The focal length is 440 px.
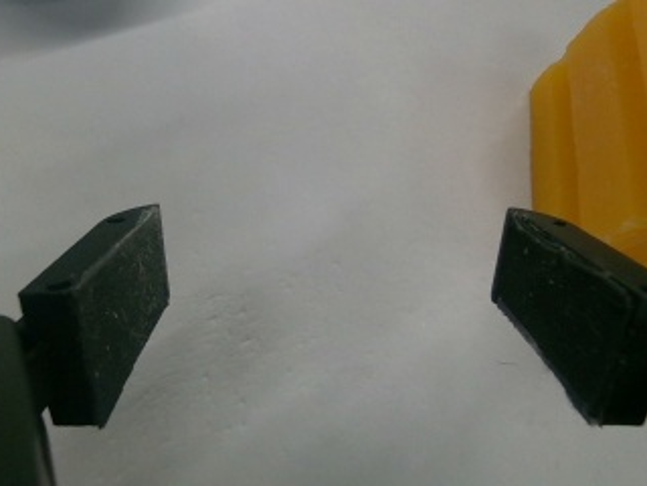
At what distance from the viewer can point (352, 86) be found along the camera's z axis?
196 mm

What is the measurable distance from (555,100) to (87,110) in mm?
195

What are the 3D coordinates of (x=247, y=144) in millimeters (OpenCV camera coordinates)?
(-30, -38, 170)

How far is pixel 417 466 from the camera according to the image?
13.2cm

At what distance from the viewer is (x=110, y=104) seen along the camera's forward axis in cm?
16.5

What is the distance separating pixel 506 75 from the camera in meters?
0.221

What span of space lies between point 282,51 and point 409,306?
0.125m

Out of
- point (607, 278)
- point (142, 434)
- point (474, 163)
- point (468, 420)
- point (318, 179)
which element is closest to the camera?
point (607, 278)

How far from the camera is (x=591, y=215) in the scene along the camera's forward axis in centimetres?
15.4

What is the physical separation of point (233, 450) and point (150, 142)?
0.364 ft

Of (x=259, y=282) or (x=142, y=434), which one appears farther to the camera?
(x=259, y=282)

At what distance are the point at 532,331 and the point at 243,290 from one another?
8.7 centimetres

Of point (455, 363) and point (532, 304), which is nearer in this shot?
point (532, 304)

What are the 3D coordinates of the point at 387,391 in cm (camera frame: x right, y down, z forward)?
(2.0, 4.7, 14.0)

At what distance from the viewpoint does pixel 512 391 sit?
14.9cm

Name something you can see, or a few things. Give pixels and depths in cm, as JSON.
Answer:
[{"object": "block", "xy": [643, 142], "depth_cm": 14.0}]

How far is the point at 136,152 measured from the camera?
15.8cm

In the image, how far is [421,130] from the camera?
0.633 feet
